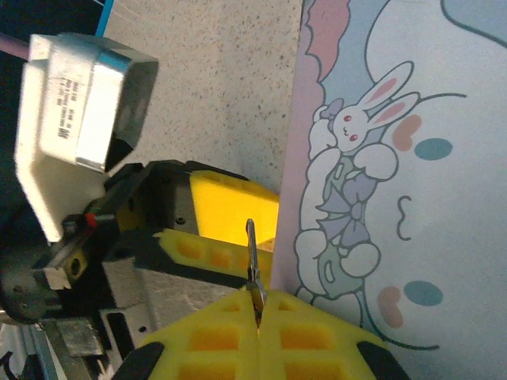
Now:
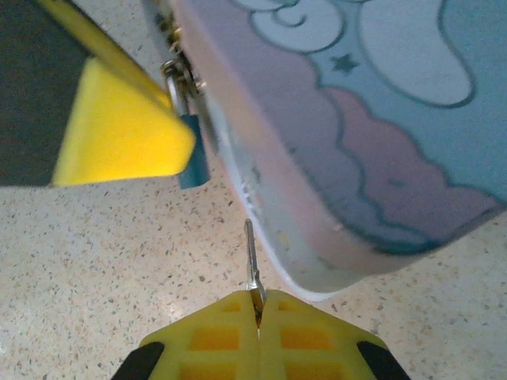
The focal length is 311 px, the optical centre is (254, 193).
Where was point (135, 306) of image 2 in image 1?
out of view
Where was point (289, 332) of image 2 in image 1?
on the gripper
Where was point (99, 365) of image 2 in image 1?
out of view
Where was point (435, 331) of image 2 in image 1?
out of view
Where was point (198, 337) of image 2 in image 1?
on the gripper
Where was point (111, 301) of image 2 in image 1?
out of view
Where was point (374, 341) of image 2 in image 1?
on the gripper
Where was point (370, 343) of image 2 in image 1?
on the gripper
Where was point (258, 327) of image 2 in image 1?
on the gripper
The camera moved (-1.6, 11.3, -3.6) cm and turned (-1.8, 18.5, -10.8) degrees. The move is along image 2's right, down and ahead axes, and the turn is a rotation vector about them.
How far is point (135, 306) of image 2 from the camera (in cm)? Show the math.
Match in image 1: out of view, so can't triangulate
Estimated depth ≈ 19.8 cm
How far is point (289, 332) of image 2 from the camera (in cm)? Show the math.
Match in image 1: it moves with the camera, so can't triangulate
Estimated depth ≈ 7.1 cm
